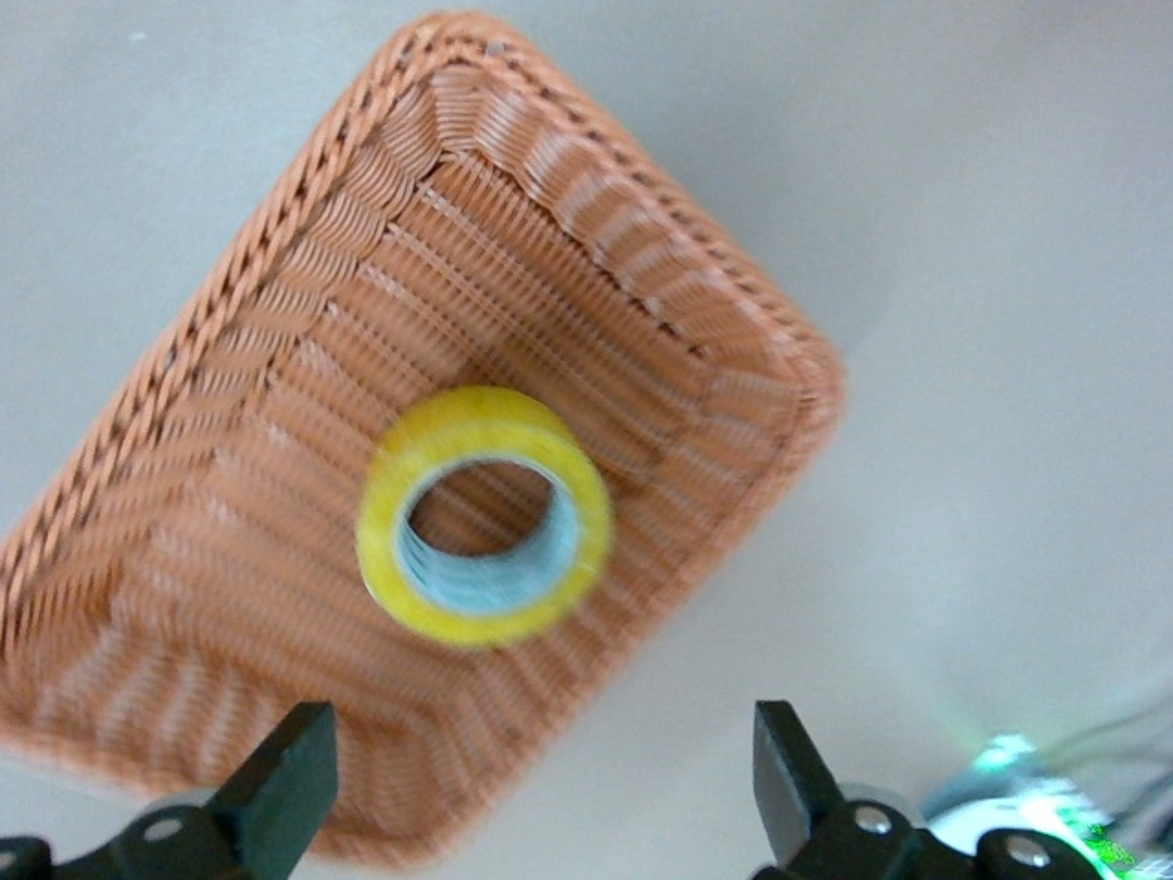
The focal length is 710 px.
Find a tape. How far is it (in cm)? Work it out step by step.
Location: (503, 596)
Opposite edges: (484, 387), (484, 646)
Size in pixels = 646 - 387 = 259 px
Actual size ≈ 12.1 cm
Distance = focal length · actual size / size in pixels = 710 · 12.1 / 259 = 33.2 cm
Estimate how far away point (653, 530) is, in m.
0.361
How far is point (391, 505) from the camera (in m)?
0.299
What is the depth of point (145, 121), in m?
0.275
